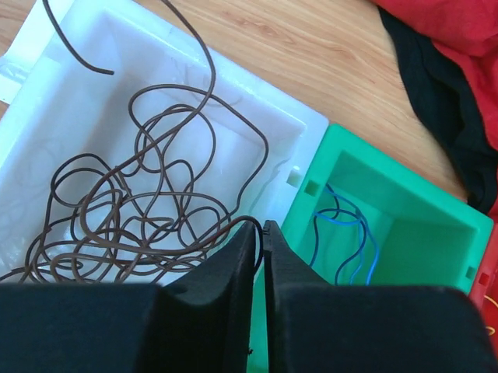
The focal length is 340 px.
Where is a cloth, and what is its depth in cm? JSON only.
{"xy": [441, 97], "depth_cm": 27.3}
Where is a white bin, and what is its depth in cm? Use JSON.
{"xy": [65, 120], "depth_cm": 14.8}
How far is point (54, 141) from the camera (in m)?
0.150
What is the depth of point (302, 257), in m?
0.242
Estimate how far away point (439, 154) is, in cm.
28.5
